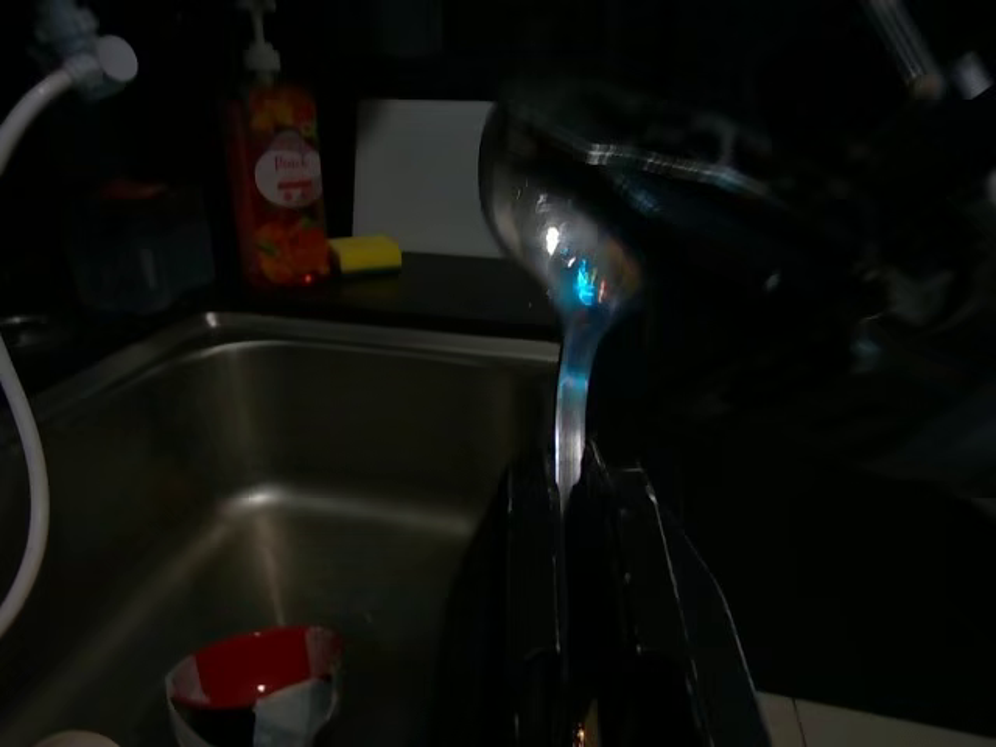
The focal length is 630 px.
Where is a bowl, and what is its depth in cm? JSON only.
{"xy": [271, 701], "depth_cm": 39.2}
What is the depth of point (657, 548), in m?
0.075
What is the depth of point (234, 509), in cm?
60.4
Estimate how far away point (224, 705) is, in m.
0.391
